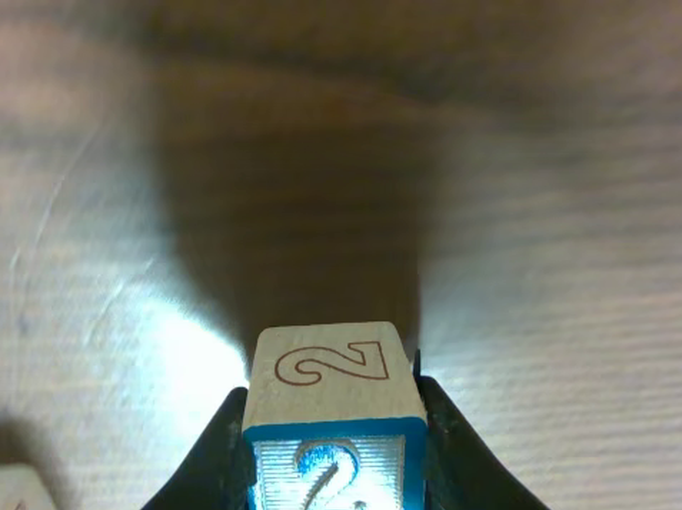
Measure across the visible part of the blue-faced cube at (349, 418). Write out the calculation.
Physical size ≈ 3.0 cm
Edge pixels: (245, 418), (425, 418)
Apparent size = 425 - 245 = 180 px
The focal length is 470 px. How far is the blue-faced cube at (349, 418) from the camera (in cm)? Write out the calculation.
Distance from the camera = focal length × physical size / apparent size = 470 × 3.0 / 180 = 7.8 cm
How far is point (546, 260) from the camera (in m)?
0.09
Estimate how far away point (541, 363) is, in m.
0.11
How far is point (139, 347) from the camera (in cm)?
10.1
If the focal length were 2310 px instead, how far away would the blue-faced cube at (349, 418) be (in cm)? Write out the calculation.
Distance from the camera = focal length × physical size / apparent size = 2310 × 3.0 / 180 = 38.5 cm
